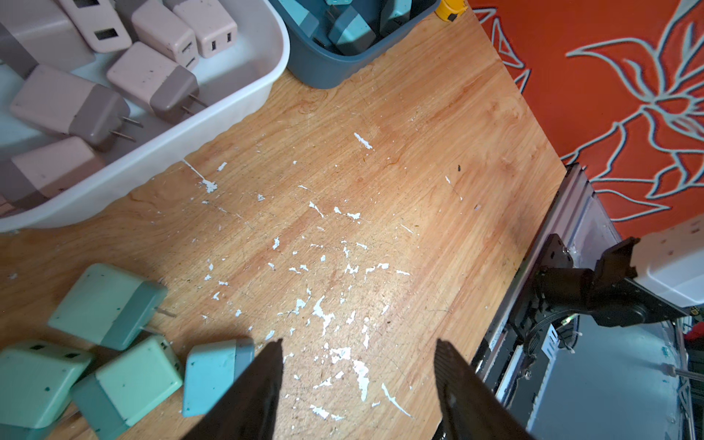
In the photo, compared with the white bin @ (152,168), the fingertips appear lower.
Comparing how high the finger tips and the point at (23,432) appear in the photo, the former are higher.
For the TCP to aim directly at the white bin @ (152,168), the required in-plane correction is 0.152 metres left and 0.033 metres up.
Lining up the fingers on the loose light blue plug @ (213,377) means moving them 0.106 metres left and 0.096 metres down.
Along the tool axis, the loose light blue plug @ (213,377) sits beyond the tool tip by 0.049 metres.
